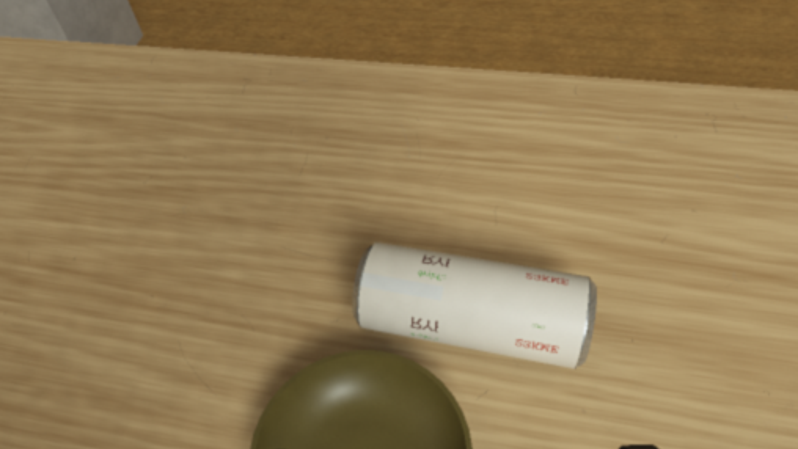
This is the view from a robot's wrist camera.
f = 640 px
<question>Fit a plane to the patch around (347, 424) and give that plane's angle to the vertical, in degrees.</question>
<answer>90</answer>
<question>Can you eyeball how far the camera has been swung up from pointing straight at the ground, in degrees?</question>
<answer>38</answer>
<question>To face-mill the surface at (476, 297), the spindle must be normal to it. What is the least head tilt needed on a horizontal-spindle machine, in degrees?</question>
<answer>66</answer>
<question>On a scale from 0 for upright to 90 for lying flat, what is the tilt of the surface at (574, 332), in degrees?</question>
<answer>46</answer>
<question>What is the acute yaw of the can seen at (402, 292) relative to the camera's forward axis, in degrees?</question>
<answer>72</answer>
